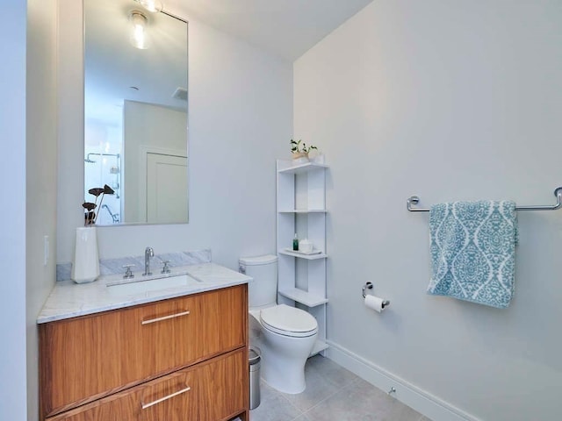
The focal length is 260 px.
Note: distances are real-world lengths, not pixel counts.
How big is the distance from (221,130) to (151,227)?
0.92 m

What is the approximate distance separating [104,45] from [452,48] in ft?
6.85

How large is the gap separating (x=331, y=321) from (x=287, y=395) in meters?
0.65

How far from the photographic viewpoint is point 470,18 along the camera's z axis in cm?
137

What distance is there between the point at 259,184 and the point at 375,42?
136 cm

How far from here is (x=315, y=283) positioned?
2.24 m

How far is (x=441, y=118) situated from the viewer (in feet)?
4.91

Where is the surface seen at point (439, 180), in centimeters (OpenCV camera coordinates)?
(92, -18, 151)

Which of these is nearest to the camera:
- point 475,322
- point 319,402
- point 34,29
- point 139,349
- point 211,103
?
point 34,29

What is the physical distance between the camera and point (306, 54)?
7.81ft

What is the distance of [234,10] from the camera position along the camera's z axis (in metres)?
1.87

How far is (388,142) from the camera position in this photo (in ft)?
5.75

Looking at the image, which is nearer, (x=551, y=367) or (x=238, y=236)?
(x=551, y=367)

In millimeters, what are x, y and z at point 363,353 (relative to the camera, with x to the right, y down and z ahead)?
(606, 1053, 1907)

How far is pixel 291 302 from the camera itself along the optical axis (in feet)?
7.84

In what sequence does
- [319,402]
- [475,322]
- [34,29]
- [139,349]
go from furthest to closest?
[319,402] > [475,322] > [139,349] > [34,29]

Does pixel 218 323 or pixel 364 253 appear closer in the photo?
pixel 218 323

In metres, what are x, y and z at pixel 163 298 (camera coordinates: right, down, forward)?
(-0.54, 0.40, 1.18)

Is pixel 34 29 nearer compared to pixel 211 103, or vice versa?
pixel 34 29

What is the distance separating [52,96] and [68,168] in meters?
0.40

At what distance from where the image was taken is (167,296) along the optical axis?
1189mm

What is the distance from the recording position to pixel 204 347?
4.30 ft

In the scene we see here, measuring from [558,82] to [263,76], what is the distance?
1.94 m
